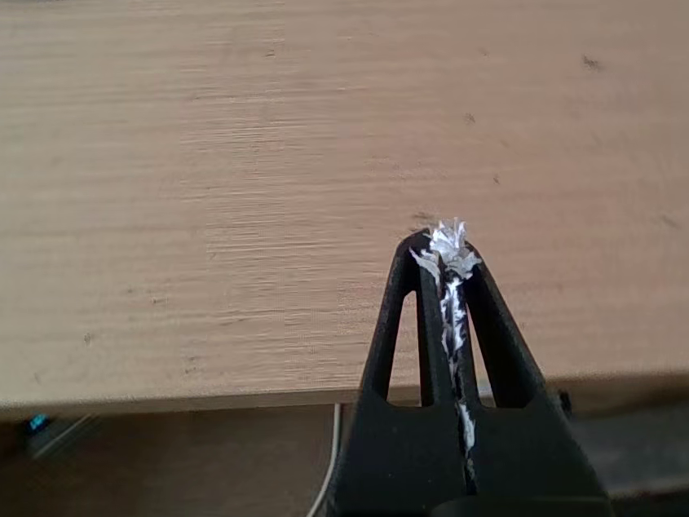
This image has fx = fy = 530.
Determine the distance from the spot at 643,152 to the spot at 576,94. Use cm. About 4.3 cm apart.
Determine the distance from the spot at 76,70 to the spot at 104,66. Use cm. About 1.5 cm apart.
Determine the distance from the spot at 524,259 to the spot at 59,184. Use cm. About 21.4 cm apart.
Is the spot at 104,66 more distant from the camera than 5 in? Yep.
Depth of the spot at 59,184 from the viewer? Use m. I'd say 0.256 m.
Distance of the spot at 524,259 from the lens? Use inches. Roughly 8.6 in.
